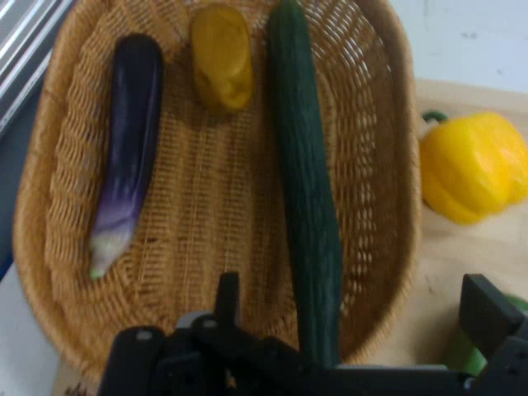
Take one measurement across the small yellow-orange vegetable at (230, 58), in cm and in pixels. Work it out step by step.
Actual span ~ 4.5 cm
Opposite edges: (192, 61), (251, 57)
Span in pixels = sqrt((251 - 192)**2 + (61 - 57)**2) = 59 px
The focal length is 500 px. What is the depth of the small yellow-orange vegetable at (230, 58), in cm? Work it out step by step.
Distance = focal length * actual span / span in pixels = 500 * 4.5 / 59 = 38.1 cm
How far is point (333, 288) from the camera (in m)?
0.322
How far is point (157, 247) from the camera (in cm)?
37.9
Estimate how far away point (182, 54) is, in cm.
44.1
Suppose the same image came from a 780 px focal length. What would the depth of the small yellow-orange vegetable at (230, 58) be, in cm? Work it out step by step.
Distance = focal length * actual span / span in pixels = 780 * 4.5 / 59 = 59.5 cm
